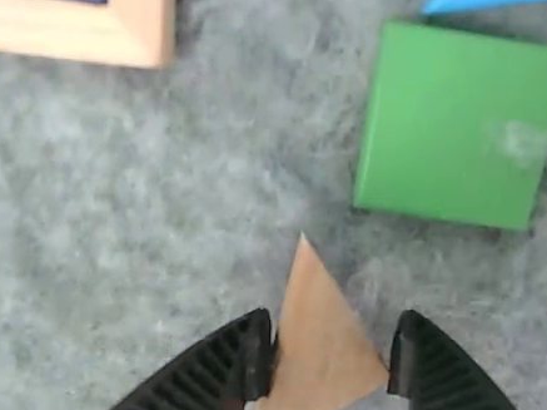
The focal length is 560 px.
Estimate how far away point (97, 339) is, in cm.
13.4
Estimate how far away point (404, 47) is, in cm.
10.2
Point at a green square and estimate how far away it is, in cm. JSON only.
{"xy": [465, 107], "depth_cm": 10.6}
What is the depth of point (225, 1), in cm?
10.5
